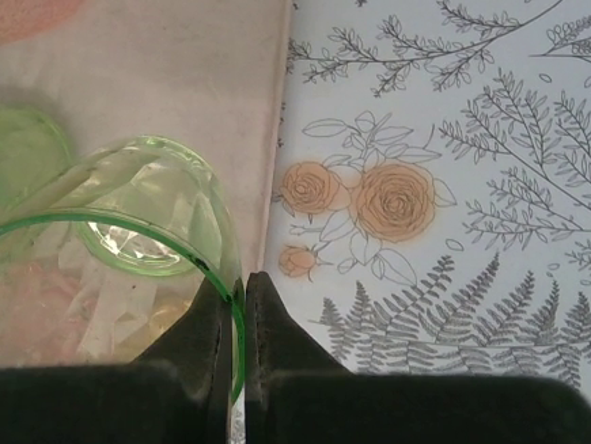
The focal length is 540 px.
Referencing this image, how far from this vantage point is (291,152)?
259 millimetres

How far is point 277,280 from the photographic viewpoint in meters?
0.282

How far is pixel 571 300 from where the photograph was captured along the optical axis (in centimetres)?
26.8

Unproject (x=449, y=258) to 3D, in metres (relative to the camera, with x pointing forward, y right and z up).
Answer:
(0.268, 0.074, -0.018)

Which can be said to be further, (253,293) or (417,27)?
(417,27)

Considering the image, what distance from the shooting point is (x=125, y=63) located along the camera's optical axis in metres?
0.250

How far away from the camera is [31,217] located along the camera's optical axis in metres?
0.118

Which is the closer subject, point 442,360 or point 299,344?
point 299,344

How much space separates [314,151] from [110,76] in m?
0.106

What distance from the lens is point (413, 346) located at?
11.24 inches

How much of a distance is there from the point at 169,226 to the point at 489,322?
0.658 feet

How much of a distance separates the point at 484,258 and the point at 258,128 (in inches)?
4.93

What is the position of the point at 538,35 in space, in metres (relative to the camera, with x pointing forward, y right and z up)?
(0.231, 0.102, 0.078)

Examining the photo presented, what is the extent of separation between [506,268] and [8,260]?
21.9 cm

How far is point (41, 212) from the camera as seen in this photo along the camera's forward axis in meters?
0.118

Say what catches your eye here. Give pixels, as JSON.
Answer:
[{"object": "tilted green glass", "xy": [84, 283]}]

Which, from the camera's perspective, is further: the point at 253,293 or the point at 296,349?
the point at 253,293

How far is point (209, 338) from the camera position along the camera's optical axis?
9.3 cm
